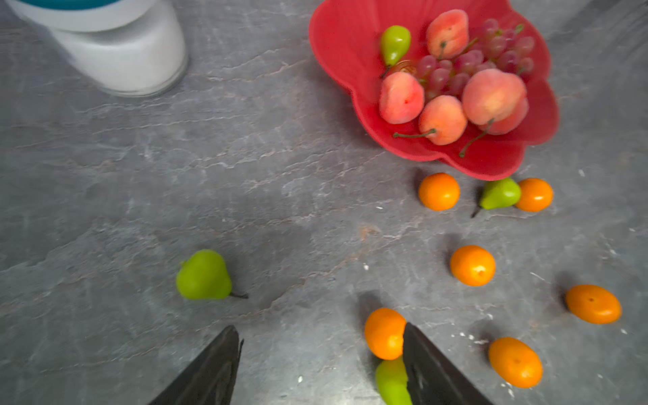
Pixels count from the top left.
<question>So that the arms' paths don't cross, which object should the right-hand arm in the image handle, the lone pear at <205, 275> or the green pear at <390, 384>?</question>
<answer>the green pear</answer>
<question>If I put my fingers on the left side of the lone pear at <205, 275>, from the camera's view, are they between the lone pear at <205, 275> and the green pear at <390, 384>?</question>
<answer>no</answer>
